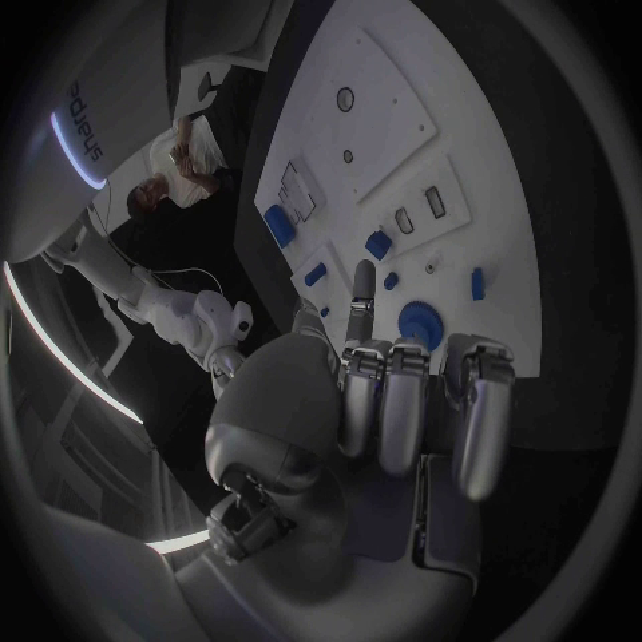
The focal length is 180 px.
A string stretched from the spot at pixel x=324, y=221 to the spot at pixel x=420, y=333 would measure 6.8 in.
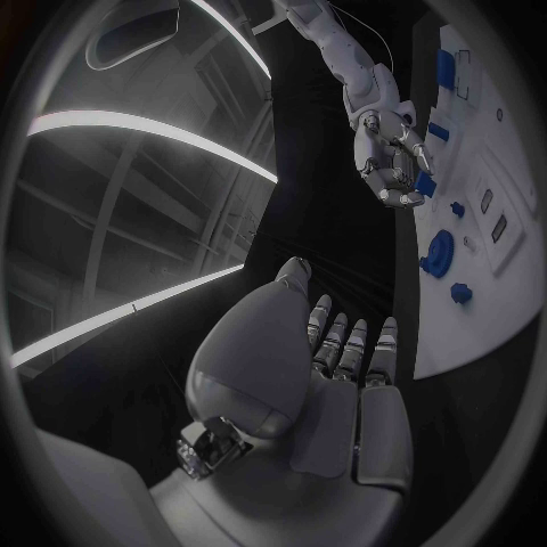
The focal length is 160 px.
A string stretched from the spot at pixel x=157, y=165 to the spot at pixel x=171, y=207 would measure 23.0 in.
